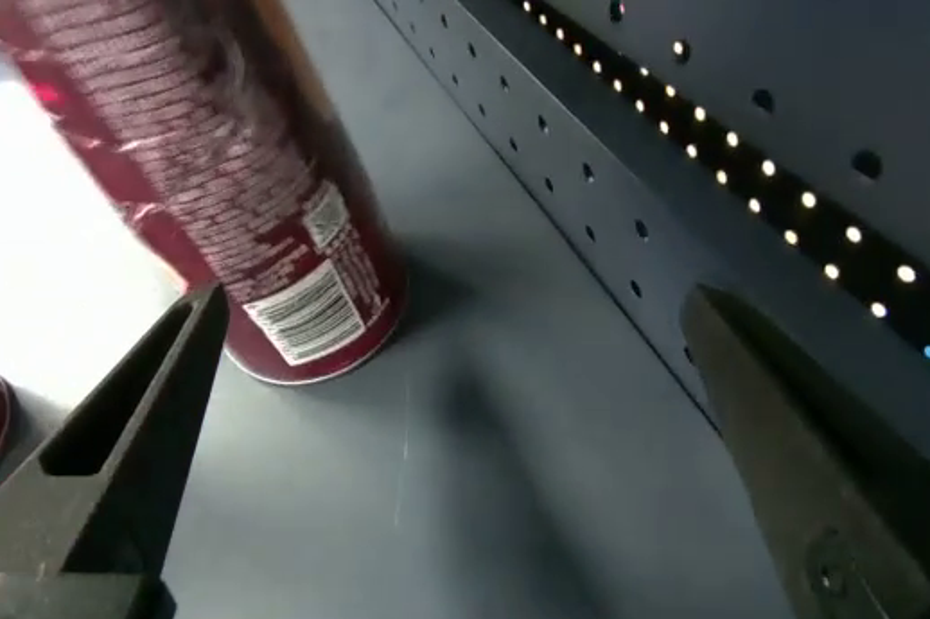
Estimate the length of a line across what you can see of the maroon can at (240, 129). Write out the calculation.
Physical span ≈ 5.4 cm
Opposite edges: (122, 215), (316, 76)
Span in pixels = √((316 − 122)² + (215 − 76)²) = 239 px
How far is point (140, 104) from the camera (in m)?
0.108
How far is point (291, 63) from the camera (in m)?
0.128
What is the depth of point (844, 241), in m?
0.114
